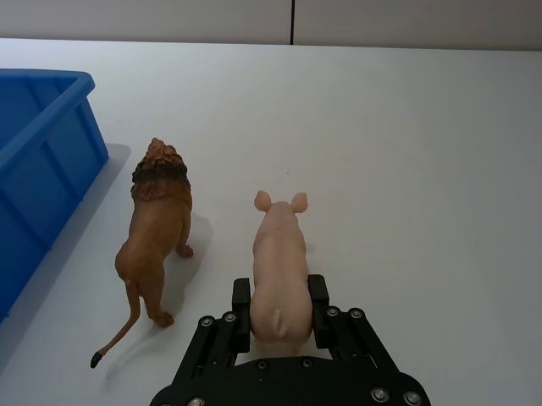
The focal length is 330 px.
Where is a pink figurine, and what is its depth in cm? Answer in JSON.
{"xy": [281, 304], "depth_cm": 15.0}
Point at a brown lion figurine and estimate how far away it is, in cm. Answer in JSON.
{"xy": [161, 189], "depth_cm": 18.9}
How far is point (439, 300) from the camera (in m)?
0.20
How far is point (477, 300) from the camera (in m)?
0.20
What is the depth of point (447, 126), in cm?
33.1
